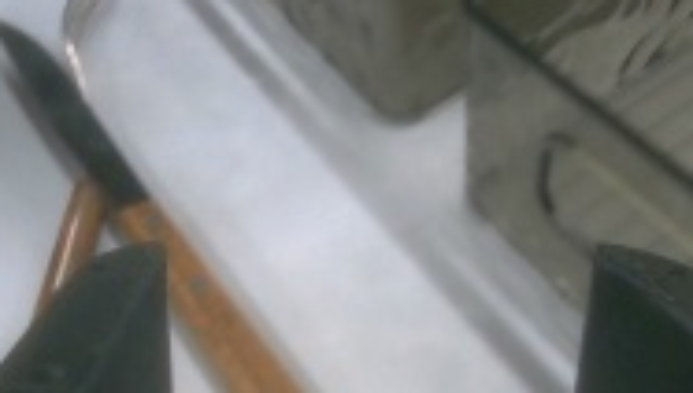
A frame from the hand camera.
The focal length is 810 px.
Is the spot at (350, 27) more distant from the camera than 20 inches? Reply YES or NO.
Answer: NO
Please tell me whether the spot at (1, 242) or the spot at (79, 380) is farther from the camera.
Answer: spot at (1, 242)
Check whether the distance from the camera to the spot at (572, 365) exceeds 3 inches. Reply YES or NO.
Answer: YES
